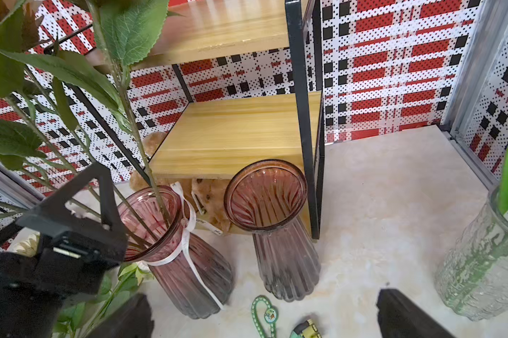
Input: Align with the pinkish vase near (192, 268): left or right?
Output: left
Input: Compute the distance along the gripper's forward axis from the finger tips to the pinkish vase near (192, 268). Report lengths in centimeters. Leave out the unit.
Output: 17.3
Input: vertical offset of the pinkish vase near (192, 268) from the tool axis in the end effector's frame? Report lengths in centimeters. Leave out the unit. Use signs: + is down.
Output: 16.3
